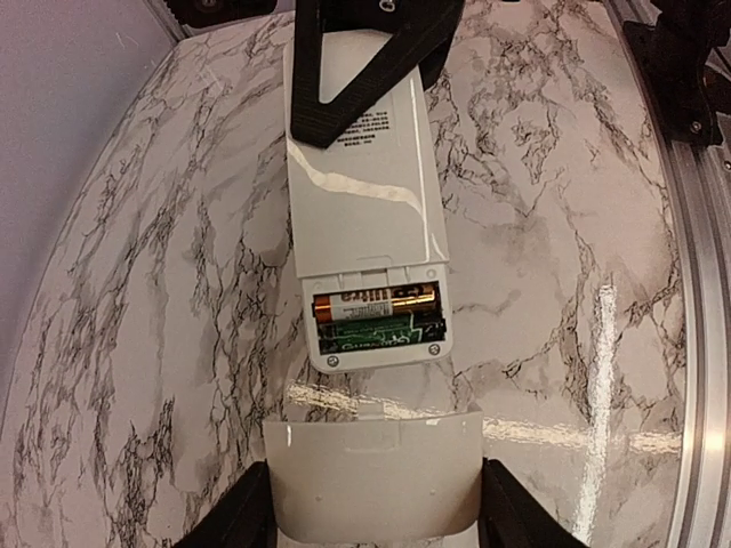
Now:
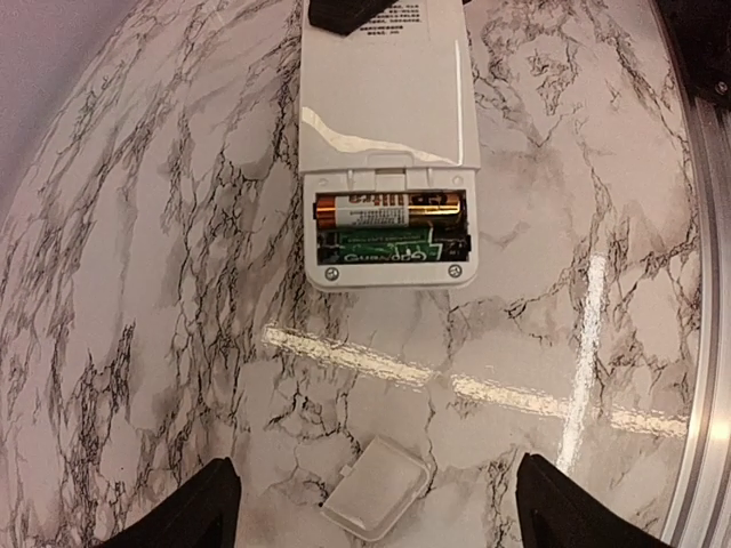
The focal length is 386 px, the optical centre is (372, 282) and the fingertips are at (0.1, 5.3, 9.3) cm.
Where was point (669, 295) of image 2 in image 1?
[654, 339]
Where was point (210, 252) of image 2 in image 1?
[239, 334]
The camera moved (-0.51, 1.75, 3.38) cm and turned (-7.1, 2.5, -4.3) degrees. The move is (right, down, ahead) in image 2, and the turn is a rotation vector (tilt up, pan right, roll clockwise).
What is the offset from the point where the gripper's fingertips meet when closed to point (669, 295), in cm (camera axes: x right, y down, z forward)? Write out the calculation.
In image 1: (654, 339)
Lens distortion: too large to triangulate
Estimated depth ≈ 19.2 cm
Right of the camera ≈ 18.6 cm
Down from the camera ≈ 0.8 cm
Offset = (right, down, depth) − fingertips = (18.6, 0.8, 19.2) − (0.1, 5.3, 9.3) = (18.5, -4.5, 9.9) cm
If I closed now, would that point be between the fingertips? no
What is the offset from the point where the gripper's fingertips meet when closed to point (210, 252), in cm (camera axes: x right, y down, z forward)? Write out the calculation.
In image 1: (239, 334)
Lens distortion: too large to triangulate
Estimated depth ≈ 25.4 cm
Right of the camera ≈ -11.3 cm
Down from the camera ≈ -2.1 cm
Offset = (right, down, depth) − fingertips = (-11.3, -2.1, 25.4) − (0.1, 5.3, 9.3) = (-11.4, -7.4, 16.1) cm
If I closed now, would that point be between the fingertips? no
